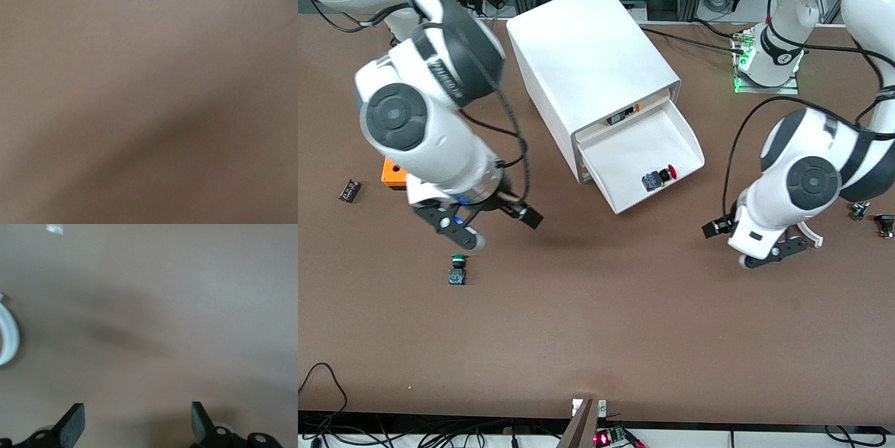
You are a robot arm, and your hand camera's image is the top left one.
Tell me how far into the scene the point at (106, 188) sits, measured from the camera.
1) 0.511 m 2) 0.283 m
1)

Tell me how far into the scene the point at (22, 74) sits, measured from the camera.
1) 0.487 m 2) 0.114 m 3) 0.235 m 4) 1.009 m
1)

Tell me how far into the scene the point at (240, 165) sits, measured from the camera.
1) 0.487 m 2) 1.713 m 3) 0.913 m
1)

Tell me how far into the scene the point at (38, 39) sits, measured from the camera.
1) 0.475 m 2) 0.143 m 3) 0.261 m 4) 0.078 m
1)

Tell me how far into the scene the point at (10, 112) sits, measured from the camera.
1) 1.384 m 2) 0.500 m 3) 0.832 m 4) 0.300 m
2)

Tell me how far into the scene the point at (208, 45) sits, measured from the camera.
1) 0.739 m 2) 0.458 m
2)

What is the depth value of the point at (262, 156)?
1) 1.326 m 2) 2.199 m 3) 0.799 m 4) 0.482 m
4)

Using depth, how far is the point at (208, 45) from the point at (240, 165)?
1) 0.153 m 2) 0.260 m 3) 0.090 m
1)

